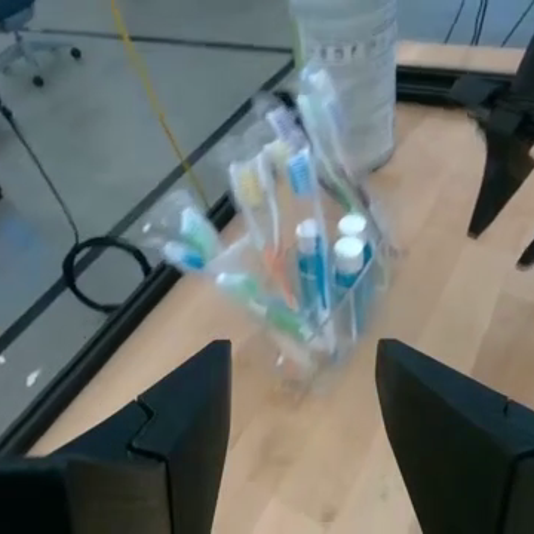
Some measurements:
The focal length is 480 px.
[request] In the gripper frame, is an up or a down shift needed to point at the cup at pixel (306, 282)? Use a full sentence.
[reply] For pointing at the cup at pixel (306, 282), the required vertical shift in the gripper's own frame is down.
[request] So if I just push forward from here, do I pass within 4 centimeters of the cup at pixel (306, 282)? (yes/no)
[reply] No.
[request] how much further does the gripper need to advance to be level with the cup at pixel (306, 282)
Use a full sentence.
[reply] Ignoring sideways offset, the cup at pixel (306, 282) is ahead of the fingertips along the gripper's axis by 0.235 meters.
